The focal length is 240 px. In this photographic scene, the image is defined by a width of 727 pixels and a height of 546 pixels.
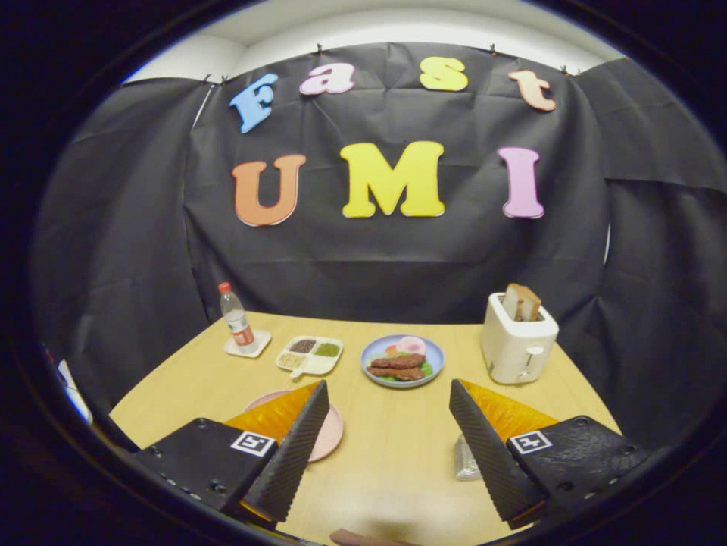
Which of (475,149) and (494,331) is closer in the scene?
(494,331)

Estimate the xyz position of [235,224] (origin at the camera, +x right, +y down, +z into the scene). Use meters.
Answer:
(-0.531, -0.230, 0.889)

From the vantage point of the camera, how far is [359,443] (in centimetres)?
33.7

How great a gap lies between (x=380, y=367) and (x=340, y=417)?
0.602ft

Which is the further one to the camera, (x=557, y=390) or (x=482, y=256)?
(x=482, y=256)

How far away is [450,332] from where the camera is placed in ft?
2.290

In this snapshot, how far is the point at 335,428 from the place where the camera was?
36.1 cm

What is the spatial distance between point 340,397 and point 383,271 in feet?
1.704

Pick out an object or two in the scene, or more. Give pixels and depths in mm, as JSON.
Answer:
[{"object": "blue plate", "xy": [375, 349], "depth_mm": 625}, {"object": "white coaster", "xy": [256, 347], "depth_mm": 644}, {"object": "white divided dish", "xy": [312, 368], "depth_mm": 560}, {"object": "wooden table", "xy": [391, 448], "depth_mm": 317}, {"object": "red cap", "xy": [225, 287], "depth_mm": 566}, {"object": "white toaster", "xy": [516, 345], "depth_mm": 389}]

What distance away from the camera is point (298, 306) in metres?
0.954

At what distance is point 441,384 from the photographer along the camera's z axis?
0.475 metres

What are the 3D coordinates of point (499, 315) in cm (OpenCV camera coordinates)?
(29.1, 10.4, 46.2)

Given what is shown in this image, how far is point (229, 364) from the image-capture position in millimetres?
575

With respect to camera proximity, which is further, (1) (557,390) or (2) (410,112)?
(2) (410,112)

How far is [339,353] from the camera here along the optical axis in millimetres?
618

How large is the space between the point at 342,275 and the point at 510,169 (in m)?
0.758

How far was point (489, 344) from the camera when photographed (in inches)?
20.22

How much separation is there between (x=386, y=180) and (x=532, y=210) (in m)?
0.541
